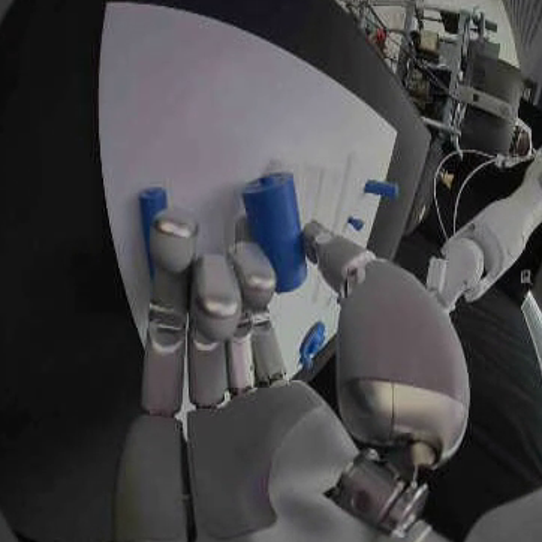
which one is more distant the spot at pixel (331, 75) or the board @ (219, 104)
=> The spot at pixel (331, 75).
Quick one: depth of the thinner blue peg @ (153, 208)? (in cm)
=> The camera is 8.9 centimetres from the thinner blue peg @ (153, 208).
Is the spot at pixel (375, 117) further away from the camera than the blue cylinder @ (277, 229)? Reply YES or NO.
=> YES.
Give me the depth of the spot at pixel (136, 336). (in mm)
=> 129 millimetres.
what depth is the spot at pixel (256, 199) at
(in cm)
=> It's roughly 11.4 centimetres from the lens.
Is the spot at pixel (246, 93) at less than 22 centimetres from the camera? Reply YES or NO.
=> YES.
